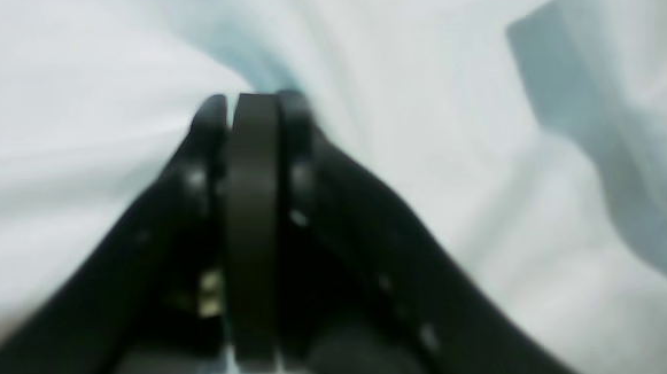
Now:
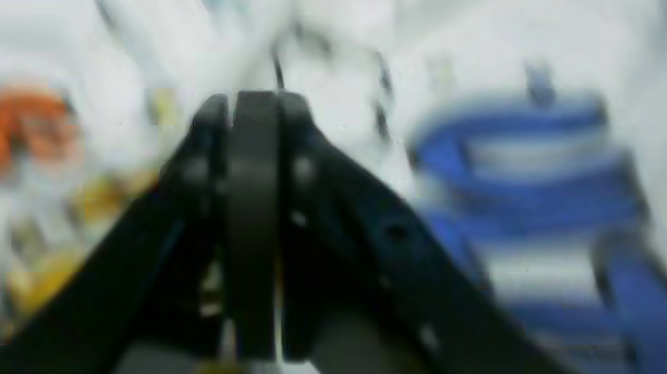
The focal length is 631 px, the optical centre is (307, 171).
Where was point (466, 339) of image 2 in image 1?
on the gripper
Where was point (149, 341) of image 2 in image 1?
on the gripper
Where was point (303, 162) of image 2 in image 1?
on the gripper
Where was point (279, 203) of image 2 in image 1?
on the gripper
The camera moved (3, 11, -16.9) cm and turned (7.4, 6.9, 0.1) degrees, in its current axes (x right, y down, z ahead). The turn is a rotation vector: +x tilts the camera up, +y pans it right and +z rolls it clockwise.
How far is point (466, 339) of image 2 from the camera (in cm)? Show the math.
In image 1: it moves with the camera, so can't triangulate
Estimated depth: about 6.6 cm
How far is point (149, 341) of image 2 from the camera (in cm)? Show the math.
In image 1: it moves with the camera, so can't triangulate
Estimated depth: about 7.4 cm
